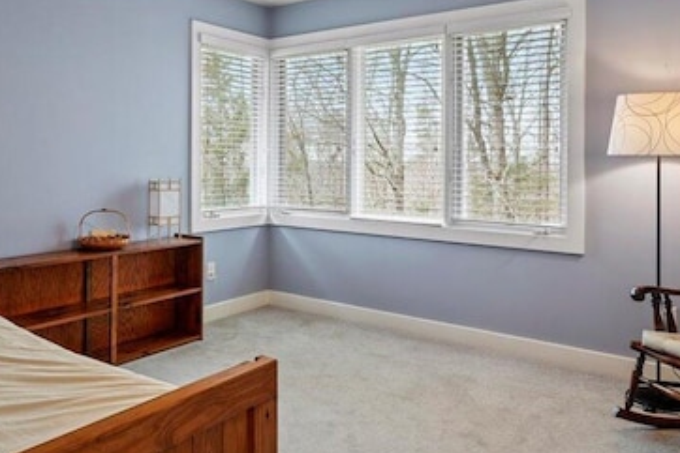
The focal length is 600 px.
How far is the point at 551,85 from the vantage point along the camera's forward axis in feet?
12.5

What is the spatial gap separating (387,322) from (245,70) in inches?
91.1

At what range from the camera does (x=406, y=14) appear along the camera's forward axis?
4.30 m

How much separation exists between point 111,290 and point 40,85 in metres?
1.32

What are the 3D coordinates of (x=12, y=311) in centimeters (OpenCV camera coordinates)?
(-190, 49, 336)

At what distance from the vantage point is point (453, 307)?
14.1 feet

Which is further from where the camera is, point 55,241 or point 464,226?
point 464,226

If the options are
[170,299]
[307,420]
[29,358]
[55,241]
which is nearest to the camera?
[29,358]

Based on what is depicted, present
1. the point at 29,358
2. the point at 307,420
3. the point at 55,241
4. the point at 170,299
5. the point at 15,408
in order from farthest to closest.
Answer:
1. the point at 170,299
2. the point at 55,241
3. the point at 307,420
4. the point at 29,358
5. the point at 15,408

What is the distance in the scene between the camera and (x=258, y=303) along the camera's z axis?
5080 mm

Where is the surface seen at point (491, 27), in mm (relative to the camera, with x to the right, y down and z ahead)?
(1001, -1337, 3961)

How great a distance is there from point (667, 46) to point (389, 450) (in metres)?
2.64

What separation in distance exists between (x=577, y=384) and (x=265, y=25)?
3529mm

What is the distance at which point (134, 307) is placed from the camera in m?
3.89

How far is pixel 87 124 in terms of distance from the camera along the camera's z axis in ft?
12.0

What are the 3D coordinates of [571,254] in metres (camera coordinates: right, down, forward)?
(1.40, 0.15, 3.82)

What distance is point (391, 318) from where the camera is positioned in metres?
4.55

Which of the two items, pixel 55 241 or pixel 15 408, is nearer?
pixel 15 408

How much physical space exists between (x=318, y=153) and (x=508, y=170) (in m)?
1.55

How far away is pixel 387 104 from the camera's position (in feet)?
14.8

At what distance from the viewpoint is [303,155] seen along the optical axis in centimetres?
497

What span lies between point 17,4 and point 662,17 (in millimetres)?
3690

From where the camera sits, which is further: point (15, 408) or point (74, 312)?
point (74, 312)
